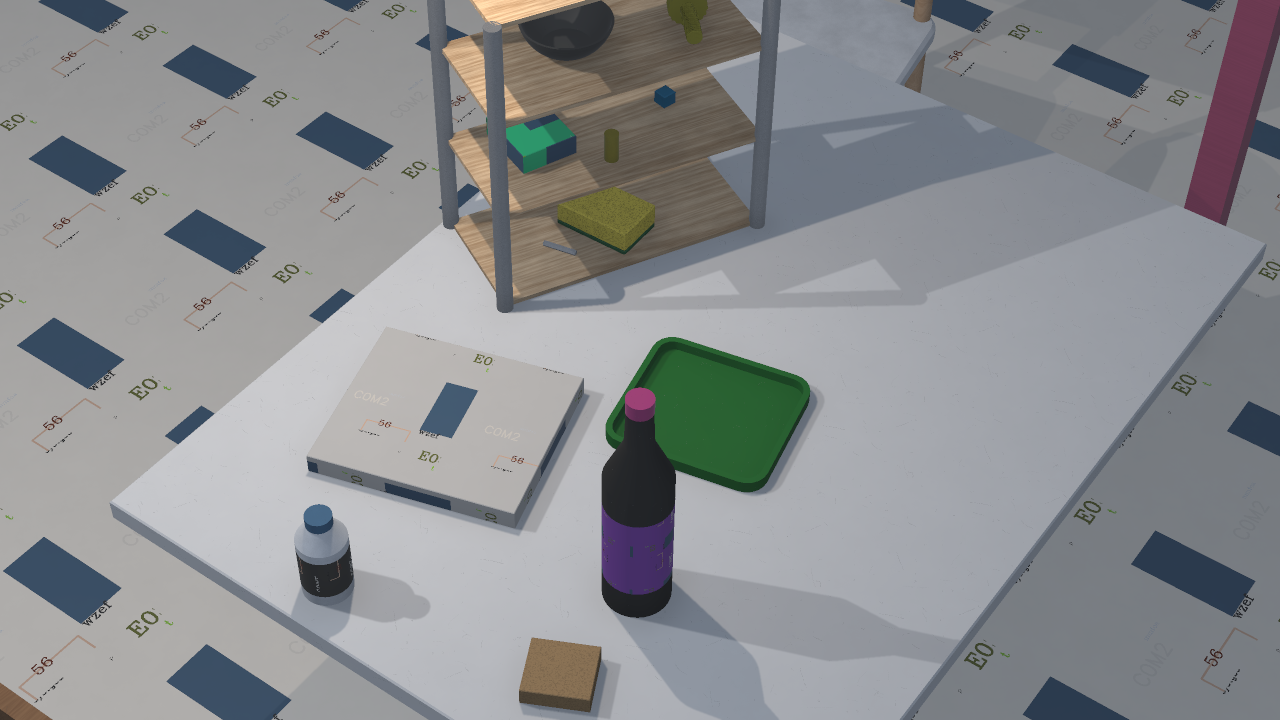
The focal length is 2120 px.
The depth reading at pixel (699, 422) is eight feet.
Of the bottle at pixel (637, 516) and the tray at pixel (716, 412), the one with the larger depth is the tray.
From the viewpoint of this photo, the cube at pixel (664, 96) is nine feet away.
